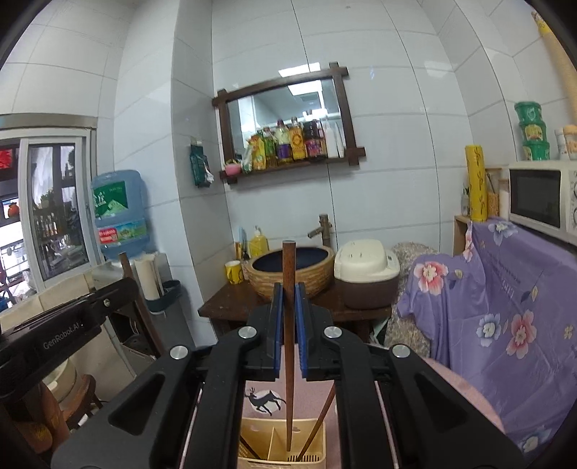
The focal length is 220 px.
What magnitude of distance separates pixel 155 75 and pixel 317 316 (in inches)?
50.10

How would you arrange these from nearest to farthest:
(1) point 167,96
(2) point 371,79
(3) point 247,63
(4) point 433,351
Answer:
(4) point 433,351
(1) point 167,96
(2) point 371,79
(3) point 247,63

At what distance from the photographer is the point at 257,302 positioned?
2.965 ft

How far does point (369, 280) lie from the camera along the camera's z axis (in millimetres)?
655

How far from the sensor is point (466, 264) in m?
0.657

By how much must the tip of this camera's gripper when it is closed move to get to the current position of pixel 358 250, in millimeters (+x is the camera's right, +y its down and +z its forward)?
(250, 27, 635)

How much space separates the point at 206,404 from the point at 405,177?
120.0cm

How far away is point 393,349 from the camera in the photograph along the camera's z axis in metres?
0.063

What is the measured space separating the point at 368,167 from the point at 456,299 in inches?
29.61

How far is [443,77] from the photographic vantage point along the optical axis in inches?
31.38

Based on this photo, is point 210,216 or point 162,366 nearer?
point 162,366

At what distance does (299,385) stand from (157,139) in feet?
3.552

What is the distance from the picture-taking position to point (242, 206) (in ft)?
4.066

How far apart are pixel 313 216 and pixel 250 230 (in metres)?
0.370

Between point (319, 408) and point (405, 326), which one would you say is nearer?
point (319, 408)

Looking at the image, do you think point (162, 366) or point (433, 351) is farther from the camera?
point (433, 351)

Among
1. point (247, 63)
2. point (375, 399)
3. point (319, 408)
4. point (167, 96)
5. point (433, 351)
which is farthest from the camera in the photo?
point (247, 63)

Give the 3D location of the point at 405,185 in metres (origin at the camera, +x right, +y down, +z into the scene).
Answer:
(0.607, -0.248, 1.017)

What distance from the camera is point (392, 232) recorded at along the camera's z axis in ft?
3.563

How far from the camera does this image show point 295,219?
3.899 feet

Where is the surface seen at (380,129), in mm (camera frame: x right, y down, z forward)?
(476, -532, 982)

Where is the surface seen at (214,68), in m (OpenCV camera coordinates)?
(-0.476, -1.062, 1.085)

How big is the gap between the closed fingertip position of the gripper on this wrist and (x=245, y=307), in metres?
0.808

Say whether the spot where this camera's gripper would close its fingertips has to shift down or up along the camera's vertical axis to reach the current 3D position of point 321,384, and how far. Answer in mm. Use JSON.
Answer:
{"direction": "down", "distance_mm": 318}

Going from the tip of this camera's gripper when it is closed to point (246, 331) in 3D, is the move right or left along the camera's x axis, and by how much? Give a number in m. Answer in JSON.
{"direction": "left", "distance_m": 0.017}

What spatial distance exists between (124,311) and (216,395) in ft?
3.356

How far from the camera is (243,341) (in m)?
0.071
